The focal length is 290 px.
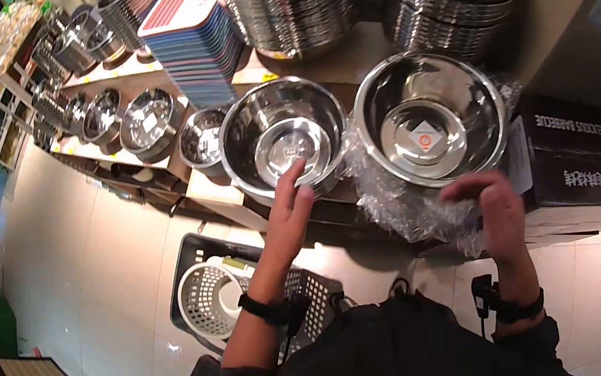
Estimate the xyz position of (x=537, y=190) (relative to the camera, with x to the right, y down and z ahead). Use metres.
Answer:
(0.353, 0.015, 0.336)

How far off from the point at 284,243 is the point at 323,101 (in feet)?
1.02

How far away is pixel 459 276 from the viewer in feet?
3.96

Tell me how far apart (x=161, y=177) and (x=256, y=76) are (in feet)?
2.15

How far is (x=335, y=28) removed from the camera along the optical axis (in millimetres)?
514

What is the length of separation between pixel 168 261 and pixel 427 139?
1.55m

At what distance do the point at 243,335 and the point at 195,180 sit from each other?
575 millimetres

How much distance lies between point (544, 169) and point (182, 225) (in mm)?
1645

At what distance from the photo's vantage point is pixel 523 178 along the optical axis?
1.213 feet

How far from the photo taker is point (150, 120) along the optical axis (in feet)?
2.55

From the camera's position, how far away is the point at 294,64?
60.9cm

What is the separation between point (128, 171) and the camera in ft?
3.63

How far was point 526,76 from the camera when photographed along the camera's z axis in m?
0.34

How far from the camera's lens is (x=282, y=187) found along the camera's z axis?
413 mm

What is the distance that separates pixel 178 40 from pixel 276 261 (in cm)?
48.6

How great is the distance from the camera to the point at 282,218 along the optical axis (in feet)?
1.29

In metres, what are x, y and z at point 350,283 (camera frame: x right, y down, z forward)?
(0.224, 0.456, 1.324)

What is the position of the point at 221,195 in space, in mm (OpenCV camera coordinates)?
(-224, 24, 808)
